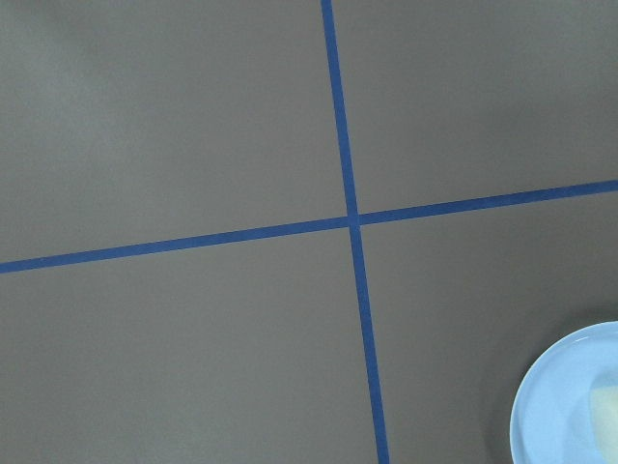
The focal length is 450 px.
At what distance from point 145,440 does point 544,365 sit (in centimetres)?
36.6

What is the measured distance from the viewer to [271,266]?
41.7cm

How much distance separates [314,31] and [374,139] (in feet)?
0.390

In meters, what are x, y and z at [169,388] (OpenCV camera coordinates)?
(-0.131, 0.145, 0.420)

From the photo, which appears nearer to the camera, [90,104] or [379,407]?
[379,407]

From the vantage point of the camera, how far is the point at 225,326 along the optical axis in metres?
0.418

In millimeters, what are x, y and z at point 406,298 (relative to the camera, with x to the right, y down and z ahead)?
(88, 58, 405)

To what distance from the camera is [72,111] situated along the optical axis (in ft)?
1.453

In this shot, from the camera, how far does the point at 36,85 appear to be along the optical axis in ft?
1.470

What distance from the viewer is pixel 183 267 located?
42.5cm

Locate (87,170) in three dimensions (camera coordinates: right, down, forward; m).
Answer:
(-0.217, -0.062, 0.439)

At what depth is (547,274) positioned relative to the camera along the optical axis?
0.395m

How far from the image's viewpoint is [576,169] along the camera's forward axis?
39.8 centimetres

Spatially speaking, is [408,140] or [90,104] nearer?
[408,140]

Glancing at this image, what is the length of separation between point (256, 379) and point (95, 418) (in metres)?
0.161

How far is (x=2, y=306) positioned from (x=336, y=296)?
1.079 ft

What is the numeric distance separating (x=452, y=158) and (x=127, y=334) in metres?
0.345

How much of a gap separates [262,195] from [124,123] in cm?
15.5

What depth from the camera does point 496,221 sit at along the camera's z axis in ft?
1.318

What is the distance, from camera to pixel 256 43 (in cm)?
42.9
